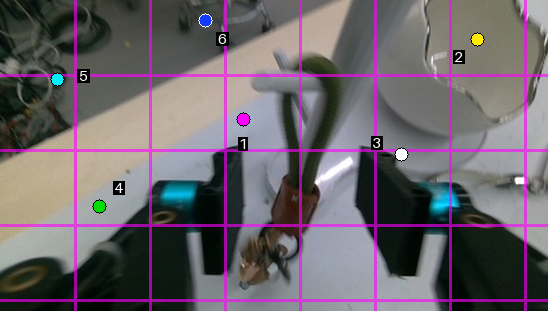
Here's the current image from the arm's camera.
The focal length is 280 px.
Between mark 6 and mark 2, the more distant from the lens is mark 6.
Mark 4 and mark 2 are 365 millimeters apart.
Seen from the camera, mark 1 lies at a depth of 271 millimeters.
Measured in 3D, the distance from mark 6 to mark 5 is 609 millimeters.
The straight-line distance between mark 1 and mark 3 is 150 millimeters.
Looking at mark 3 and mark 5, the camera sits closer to mark 3.
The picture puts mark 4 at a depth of 224 millimeters.
